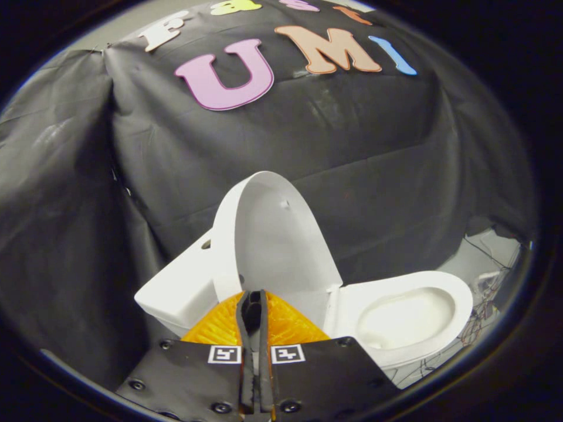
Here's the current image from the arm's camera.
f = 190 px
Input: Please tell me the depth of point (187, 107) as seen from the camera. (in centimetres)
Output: 46.0 centimetres or so.
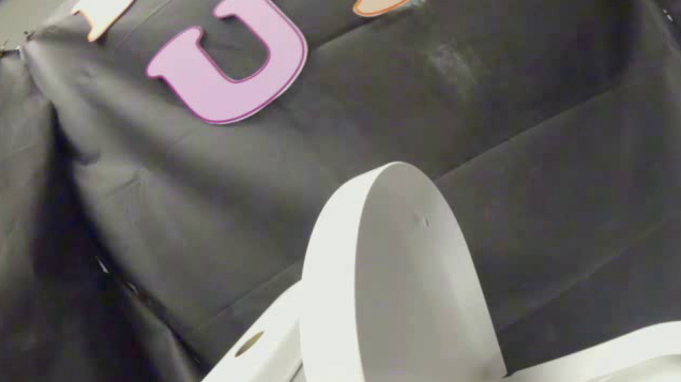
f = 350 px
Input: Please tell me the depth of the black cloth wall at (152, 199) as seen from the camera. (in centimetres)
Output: 63.6 centimetres or so.
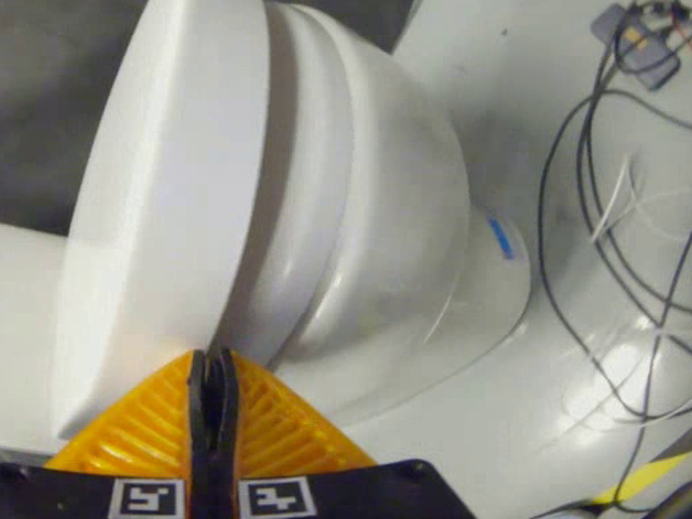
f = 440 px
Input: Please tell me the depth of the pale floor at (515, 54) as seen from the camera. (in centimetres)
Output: 51.6 centimetres or so.
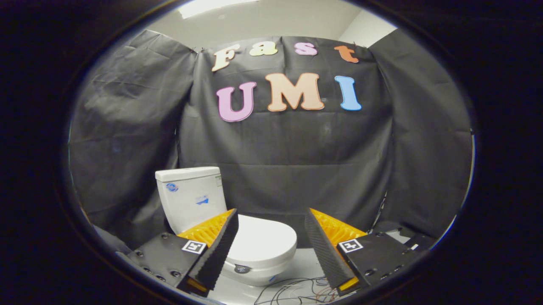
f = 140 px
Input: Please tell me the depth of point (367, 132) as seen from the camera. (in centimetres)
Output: 74.5 centimetres or so.
